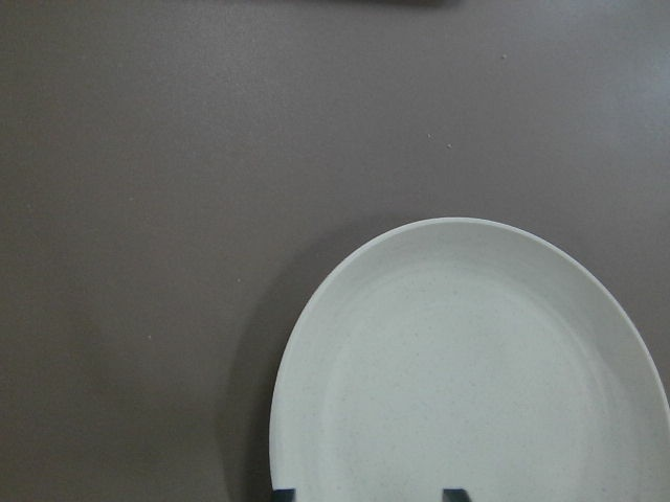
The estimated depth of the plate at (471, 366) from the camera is 25.4 centimetres.
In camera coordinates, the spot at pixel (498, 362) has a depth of 26.0 centimetres.
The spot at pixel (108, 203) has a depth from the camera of 20.5 centimetres.
